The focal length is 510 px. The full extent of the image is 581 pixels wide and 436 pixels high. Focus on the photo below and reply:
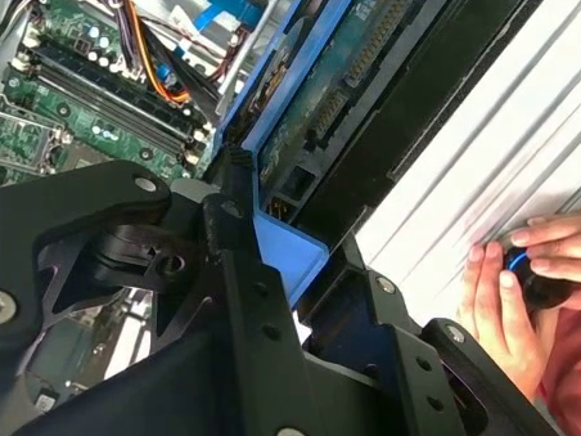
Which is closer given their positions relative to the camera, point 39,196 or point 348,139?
point 39,196

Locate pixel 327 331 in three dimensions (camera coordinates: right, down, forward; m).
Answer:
(0.009, 0.027, 0.124)

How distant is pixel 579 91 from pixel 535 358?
0.241m

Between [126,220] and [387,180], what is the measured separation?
61 millimetres

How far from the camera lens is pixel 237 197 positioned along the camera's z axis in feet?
0.399

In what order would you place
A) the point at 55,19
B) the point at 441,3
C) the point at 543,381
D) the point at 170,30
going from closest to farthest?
the point at 441,3 → the point at 170,30 → the point at 55,19 → the point at 543,381

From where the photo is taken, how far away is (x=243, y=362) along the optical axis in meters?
0.071

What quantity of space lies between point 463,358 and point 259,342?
0.058 metres

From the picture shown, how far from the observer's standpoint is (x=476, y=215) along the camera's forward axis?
19.24 inches

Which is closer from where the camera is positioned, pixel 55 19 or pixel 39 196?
pixel 39 196

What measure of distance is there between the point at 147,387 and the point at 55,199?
0.039 m

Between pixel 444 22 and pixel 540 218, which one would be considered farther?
pixel 540 218

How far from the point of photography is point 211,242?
0.338 feet

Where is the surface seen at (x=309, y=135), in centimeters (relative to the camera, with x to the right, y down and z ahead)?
(0.4, -2.0, 12.3)

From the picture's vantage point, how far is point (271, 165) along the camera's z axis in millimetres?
135

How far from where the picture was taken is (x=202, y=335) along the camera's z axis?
0.270ft

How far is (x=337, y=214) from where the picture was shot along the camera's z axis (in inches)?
5.06

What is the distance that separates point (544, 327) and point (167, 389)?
1.671 feet

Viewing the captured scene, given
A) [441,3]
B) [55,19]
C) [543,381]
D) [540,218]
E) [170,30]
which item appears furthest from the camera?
[543,381]

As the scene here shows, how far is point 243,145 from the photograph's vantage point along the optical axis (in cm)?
16.1

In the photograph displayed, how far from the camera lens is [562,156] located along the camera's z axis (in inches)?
18.26

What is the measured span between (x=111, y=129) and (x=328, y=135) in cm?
33.4

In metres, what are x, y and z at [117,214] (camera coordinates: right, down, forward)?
(-0.033, -0.001, 0.094)
